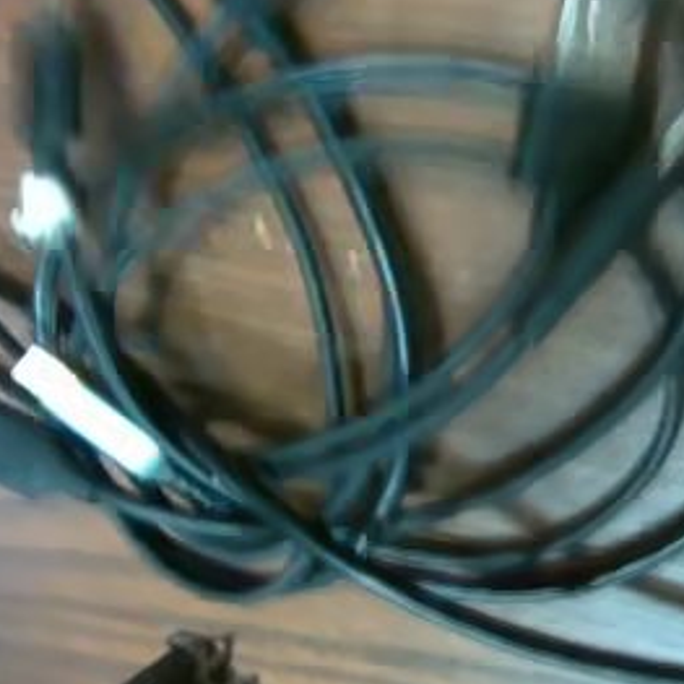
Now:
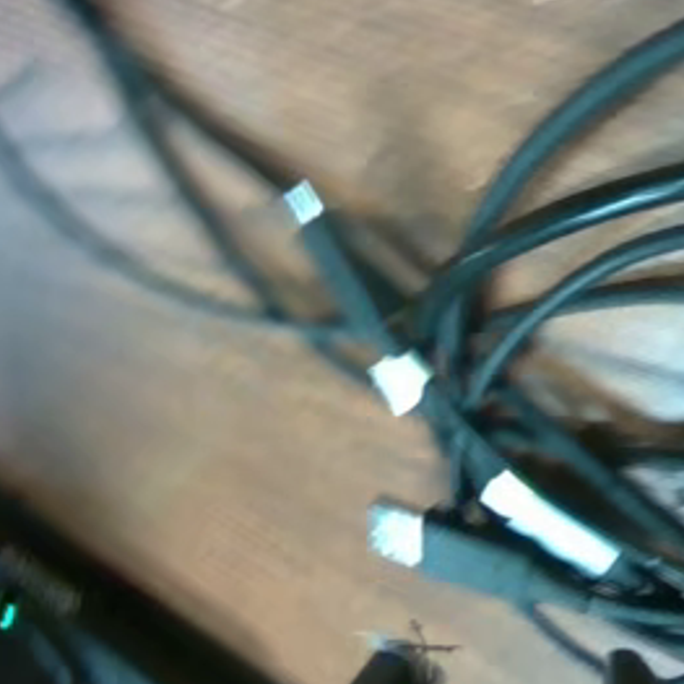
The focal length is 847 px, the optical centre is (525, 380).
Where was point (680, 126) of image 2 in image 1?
[548, 505]
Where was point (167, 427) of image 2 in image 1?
out of view
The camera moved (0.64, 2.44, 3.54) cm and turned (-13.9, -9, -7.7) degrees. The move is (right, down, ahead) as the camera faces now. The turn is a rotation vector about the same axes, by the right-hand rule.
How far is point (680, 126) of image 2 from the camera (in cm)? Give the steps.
In image 1: (548, 505)
Lens distortion: small
Corrected for the turn = (548, 505) rotated by (13.9, 9, 7.7) degrees = (679, 310)
Disparity in y = 310 - 126 = 184 px
Pixels from centre = 310 - 380 = -70 px
Depth = (focal length * move down - pixels from centre * move ahead) / disparity = (847 * 2.44 - (-70) * 3.54) / 184 = (2066.68 - (-247.8)) / 184 = 2314.48 / 184 = 12.6 cm
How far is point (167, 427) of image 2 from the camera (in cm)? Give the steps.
In image 1: out of view, so can't triangulate
Depth ~ 26.5 cm
